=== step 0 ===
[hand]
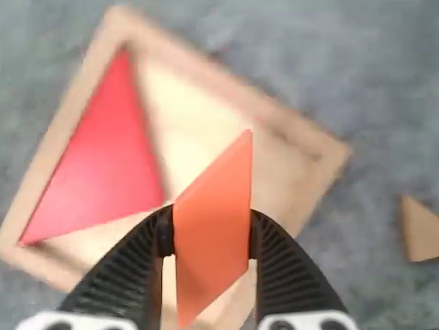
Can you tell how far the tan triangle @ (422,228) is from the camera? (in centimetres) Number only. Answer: 15.8
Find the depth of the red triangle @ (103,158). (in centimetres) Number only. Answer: 15.1
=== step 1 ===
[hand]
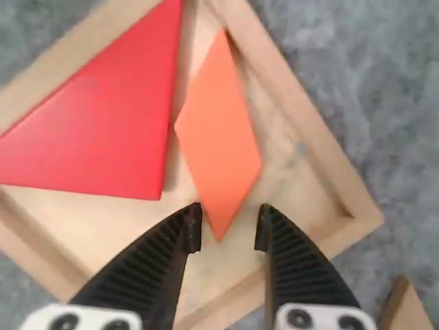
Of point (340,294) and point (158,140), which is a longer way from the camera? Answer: point (158,140)
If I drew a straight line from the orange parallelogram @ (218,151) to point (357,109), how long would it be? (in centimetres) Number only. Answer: 5.6
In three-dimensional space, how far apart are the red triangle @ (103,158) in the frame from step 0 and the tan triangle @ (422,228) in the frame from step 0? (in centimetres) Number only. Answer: 15.5
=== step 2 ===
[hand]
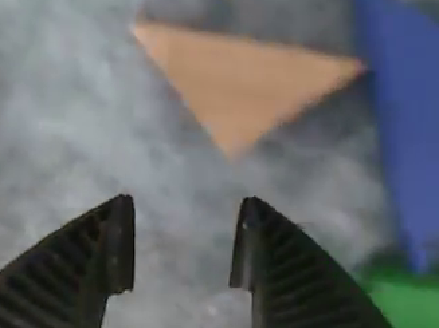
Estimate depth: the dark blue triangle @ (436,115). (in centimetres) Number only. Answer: 13.0
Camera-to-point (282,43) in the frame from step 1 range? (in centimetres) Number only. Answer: 11.0
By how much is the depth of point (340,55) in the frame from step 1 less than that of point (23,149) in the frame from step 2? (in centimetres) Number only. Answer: 2.4
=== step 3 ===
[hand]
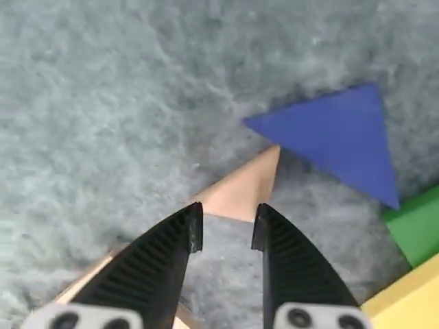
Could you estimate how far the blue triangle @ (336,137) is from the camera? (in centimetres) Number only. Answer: 11.4
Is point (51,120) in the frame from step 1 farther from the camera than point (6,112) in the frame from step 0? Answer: No.
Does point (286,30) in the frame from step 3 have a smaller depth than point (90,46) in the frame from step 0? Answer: Yes.
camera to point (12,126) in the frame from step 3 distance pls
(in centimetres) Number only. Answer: 14.0
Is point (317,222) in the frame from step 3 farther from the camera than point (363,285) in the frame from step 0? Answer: No.
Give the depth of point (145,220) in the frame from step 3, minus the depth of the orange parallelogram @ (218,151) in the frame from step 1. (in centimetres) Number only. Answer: 3.6
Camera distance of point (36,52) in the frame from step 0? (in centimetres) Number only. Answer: 14.4
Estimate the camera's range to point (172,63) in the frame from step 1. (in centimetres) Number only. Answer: 10.3
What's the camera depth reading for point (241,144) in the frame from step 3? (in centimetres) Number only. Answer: 12.7
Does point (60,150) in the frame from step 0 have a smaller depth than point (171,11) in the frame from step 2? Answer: No.
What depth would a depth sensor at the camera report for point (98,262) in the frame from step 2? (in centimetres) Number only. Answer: 10.7
